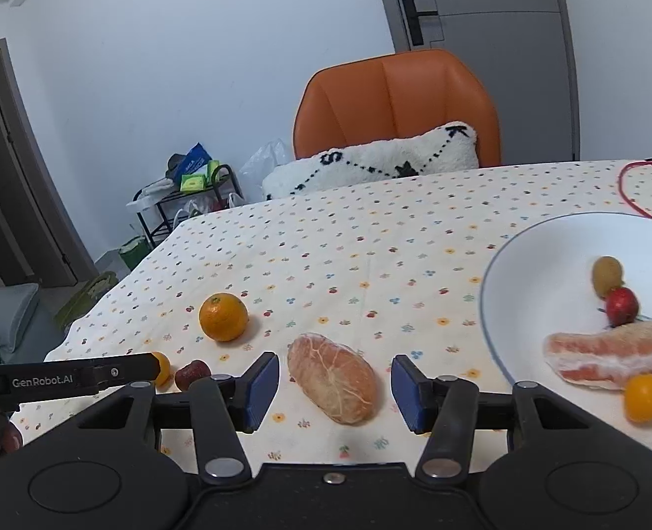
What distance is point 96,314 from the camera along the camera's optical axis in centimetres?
38.2

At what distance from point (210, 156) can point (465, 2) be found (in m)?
1.591

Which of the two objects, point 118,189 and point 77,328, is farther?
point 118,189

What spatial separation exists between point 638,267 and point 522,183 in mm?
211

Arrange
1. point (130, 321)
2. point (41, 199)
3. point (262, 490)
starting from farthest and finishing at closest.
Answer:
1. point (41, 199)
2. point (130, 321)
3. point (262, 490)

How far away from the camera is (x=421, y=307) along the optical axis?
0.259 metres

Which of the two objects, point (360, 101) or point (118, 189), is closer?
point (360, 101)

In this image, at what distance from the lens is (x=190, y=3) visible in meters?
1.509

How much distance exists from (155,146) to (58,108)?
960 millimetres

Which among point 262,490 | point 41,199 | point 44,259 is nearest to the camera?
point 262,490

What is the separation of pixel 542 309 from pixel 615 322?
52 millimetres

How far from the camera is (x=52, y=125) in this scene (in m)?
2.042

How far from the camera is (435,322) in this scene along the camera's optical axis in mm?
242

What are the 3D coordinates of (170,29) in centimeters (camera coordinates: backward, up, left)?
(-160.2, 129.8, 85.7)

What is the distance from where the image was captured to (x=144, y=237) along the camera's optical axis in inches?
84.13

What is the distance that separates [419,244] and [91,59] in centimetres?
248.3

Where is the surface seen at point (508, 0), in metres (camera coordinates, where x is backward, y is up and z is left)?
(-1.231, 1.231, -0.832)

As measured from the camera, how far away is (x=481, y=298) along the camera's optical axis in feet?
0.629

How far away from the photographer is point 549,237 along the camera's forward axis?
0.757ft

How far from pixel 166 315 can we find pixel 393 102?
742 mm

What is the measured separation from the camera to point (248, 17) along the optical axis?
1.528 meters

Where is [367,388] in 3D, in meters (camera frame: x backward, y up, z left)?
(-0.191, -0.067, -0.022)
